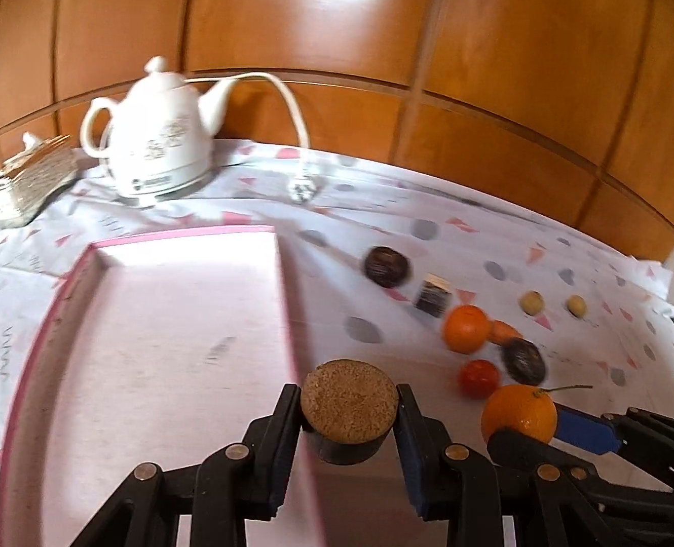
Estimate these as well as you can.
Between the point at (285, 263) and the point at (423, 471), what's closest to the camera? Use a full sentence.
Looking at the point at (285, 263) and the point at (423, 471), the camera sits closer to the point at (423, 471).
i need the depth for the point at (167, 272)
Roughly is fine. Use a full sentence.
The point at (167, 272) lies at roughly 249 mm from the camera.
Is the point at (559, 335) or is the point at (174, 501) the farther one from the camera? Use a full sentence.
Between the point at (559, 335) and the point at (174, 501), the one lying at greater depth is the point at (559, 335).
